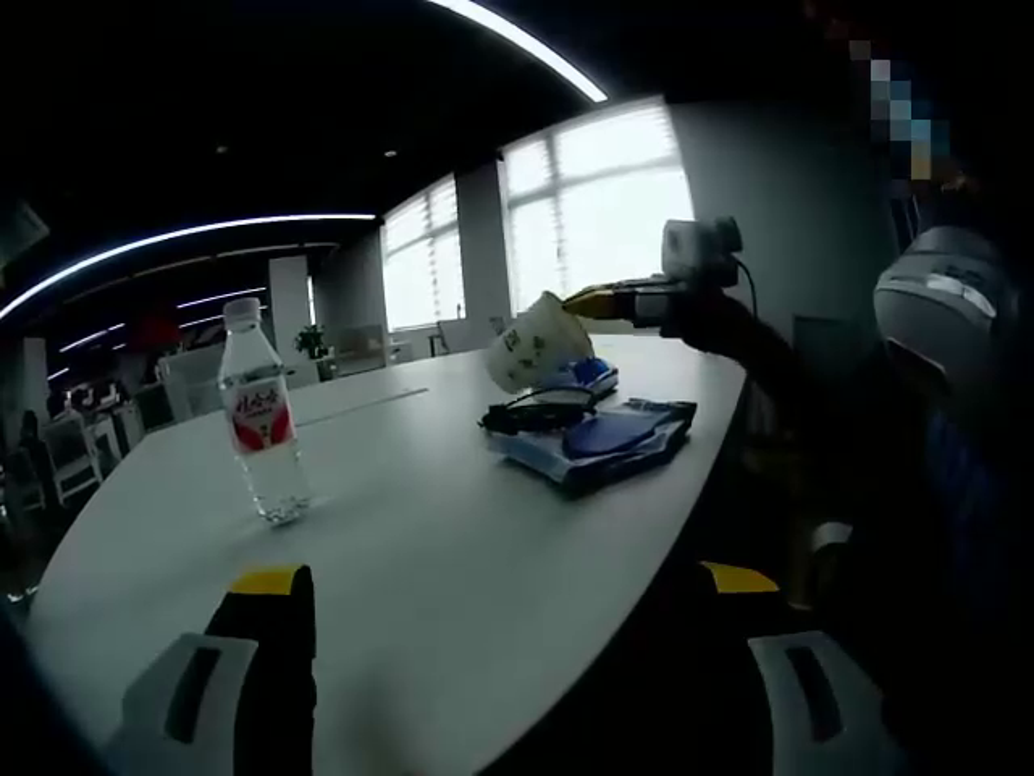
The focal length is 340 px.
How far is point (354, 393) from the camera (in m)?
0.763
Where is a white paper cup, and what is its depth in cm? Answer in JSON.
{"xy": [546, 338], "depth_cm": 28.3}
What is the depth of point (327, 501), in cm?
26.0
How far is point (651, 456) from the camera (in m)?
0.282
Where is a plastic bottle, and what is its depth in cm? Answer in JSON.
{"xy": [252, 383], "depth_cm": 19.3}
